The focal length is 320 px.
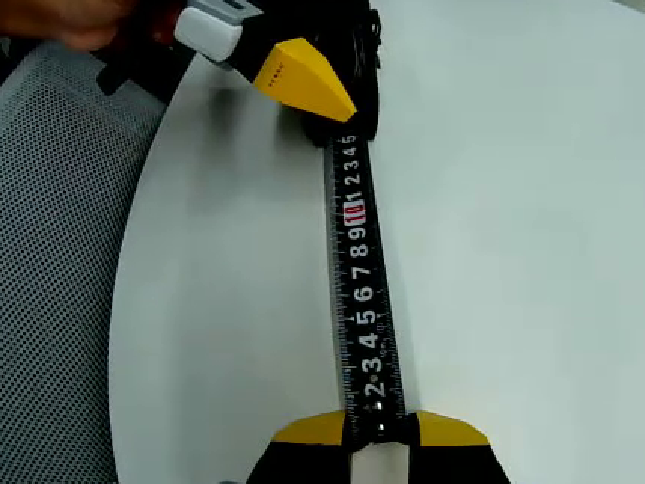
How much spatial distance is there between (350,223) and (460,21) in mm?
254

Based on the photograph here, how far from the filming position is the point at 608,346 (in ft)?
0.34

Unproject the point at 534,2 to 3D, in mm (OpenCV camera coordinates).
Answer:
(244, -313, 249)

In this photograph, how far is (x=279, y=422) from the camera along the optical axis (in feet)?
0.43

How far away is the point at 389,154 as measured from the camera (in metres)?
0.18

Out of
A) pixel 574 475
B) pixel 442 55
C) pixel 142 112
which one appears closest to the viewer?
pixel 574 475

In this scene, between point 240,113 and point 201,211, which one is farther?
point 240,113

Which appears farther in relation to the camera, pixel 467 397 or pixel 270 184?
pixel 270 184

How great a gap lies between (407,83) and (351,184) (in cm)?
11.3

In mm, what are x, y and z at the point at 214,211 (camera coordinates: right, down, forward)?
(-67, -19, 189)

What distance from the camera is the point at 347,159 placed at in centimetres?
15.3

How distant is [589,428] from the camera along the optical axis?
0.09 m

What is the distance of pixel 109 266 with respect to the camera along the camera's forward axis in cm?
21.5

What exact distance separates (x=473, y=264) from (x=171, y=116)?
27.0 cm

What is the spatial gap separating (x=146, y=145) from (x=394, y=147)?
0.755 ft

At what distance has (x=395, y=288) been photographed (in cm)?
14.5

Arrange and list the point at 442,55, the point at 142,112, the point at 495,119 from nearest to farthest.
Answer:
the point at 495,119 < the point at 442,55 < the point at 142,112

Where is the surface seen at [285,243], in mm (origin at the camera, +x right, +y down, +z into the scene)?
(-20, 1, 168)

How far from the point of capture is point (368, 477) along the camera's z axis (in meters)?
0.11

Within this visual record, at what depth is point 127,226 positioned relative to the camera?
205 mm

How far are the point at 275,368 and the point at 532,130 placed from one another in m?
0.21

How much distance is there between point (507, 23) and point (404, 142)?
21.4 centimetres
